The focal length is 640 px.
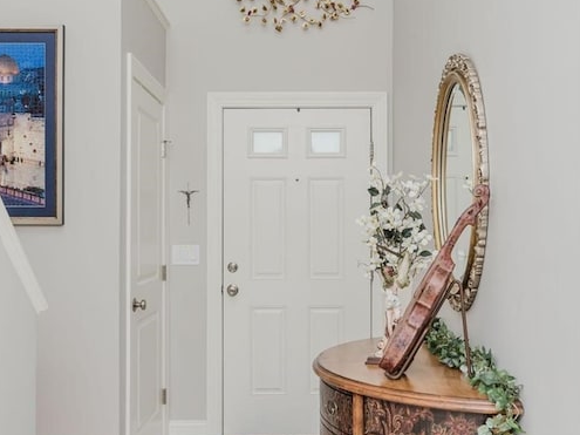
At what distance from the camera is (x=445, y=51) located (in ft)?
8.18

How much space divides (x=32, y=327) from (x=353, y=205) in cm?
219

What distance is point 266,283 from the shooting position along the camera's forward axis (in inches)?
150

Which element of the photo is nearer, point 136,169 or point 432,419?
point 432,419

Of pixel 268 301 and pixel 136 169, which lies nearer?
pixel 136 169

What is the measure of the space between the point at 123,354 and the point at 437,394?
1.76m

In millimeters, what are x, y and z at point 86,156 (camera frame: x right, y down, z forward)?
(-940, -281, 2933)

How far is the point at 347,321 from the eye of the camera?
3.82 m

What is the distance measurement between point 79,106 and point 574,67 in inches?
87.8

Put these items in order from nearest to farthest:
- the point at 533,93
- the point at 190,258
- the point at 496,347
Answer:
the point at 533,93
the point at 496,347
the point at 190,258

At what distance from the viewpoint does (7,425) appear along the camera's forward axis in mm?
1854

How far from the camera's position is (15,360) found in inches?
75.2

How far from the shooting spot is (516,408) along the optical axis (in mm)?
1628

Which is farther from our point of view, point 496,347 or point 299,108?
point 299,108

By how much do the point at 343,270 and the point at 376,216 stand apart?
177 cm

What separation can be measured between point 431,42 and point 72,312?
1.99 m

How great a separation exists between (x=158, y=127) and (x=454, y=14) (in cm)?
187

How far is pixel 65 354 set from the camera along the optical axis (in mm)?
2926

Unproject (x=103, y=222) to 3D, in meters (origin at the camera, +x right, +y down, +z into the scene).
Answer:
(-0.85, 0.02, 2.92)

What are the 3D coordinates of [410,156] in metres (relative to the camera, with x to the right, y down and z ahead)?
(0.62, -0.31, 3.30)

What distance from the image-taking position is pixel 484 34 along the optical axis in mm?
1993

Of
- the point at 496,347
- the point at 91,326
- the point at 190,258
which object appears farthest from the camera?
the point at 190,258

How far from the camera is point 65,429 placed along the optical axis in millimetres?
2918
